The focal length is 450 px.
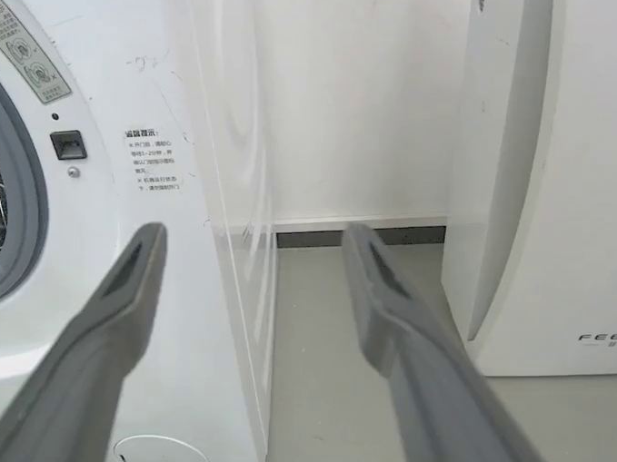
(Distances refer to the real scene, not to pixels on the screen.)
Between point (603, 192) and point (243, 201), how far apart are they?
1.211ft

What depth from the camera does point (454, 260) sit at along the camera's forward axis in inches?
28.86

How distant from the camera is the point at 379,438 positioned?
0.633 meters

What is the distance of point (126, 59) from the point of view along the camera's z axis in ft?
0.829

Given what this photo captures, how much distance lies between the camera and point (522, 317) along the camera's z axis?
608 mm

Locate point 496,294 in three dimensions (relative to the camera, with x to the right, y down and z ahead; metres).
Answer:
(0.236, 0.080, 0.606)

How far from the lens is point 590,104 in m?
0.437

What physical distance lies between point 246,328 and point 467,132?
399 millimetres

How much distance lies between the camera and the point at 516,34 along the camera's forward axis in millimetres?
446

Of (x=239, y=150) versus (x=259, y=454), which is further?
(x=259, y=454)

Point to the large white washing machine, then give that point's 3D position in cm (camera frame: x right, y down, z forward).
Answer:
(121, 60), at (-11.3, -10.4, 25.3)

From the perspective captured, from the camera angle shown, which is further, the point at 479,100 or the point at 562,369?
the point at 562,369

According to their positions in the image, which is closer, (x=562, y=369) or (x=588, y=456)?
(x=588, y=456)

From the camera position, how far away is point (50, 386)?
64 mm

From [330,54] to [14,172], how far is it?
57.0 centimetres

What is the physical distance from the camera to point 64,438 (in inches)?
2.30

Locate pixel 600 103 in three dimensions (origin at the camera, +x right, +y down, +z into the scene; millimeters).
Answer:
(265, -117, 436)

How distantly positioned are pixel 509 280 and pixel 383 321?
53.6 cm
